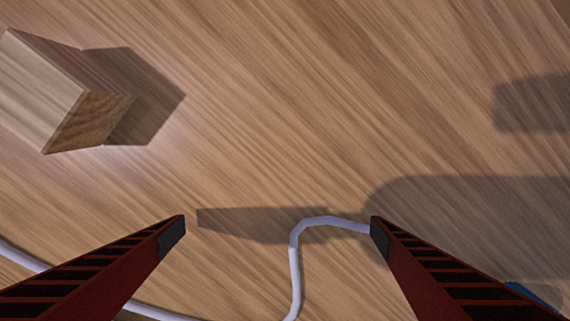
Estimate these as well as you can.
* **fingertip offset to the cube at (53,94):** 84 millimeters left / 66 millimeters up / 26 millimeters back
* **depth of point (251,214):** 145 millimeters
* **forward reach from the fingertips to point (256,164):** 11 millimeters
* **finger alignment to point (251,214):** 16 millimeters left / 1 millimeter up
* **TCP lateral offset to point (256,164):** 12 millimeters left
* **Image up/down needed from the gripper's centerline for point (256,164):** up
